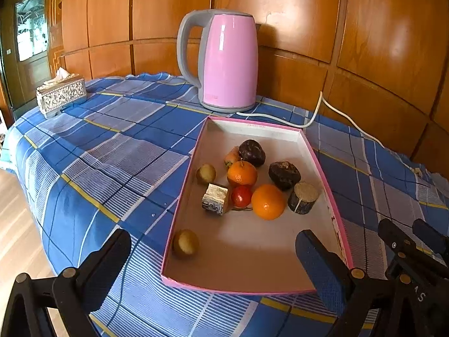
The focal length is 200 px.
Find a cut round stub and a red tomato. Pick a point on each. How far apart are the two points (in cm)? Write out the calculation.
Cut round stub: at (303, 198), depth ≈ 21.6 cm
Red tomato: at (242, 195), depth ≈ 22.3 cm
Gap across the image ≈ 7.4 cm
Depth gap = 22.3 - 21.6 = 0.7 cm
Straight-line distance = sqrt(gap across the image^2 + depth gap^2) = sqrt(7.4^2 + 0.7^2) = 7.4 cm
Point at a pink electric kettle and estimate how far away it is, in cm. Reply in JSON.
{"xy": [227, 60], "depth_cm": 36.5}
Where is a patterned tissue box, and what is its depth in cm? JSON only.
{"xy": [61, 95], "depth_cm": 43.5}
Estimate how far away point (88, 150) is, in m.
0.310
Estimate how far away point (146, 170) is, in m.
0.279
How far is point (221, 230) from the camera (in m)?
0.209
